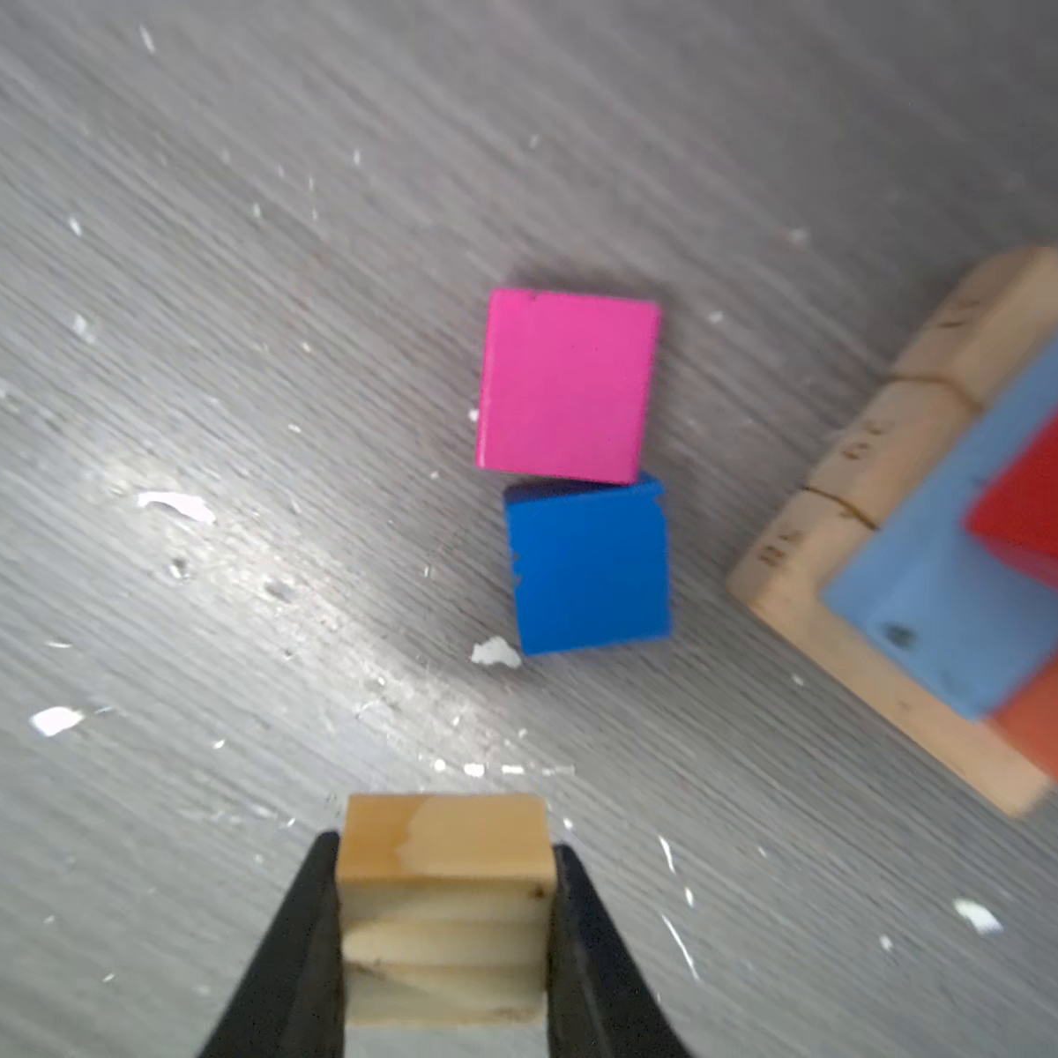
Operator: Tell me the width of the magenta cube seen at x=567, y=358 in the real world.
a. 6.2 cm b. 13.7 cm c. 2.8 cm d. 30.1 cm
Robot: c
Operator: What does the tan wood block seen at x=884, y=453 measure across?
a. 2.6 cm b. 4.3 cm c. 1.5 cm
Robot: c
Operator: width check, the dark blue cube seen at x=591, y=548 vs 1.4 cm: is it wider
a. No b. Yes
Robot: b
Operator: I'd like to know the distance between the tan wood block seen at x=884, y=453 and the magenta cube seen at x=567, y=358.
a. 5.9 cm b. 10.3 cm c. 17.9 cm d. 31.3 cm
Robot: a
Operator: What distance is the magenta cube seen at x=567, y=358 from the camera at?
a. 7.2 cm b. 10.1 cm
Robot: b
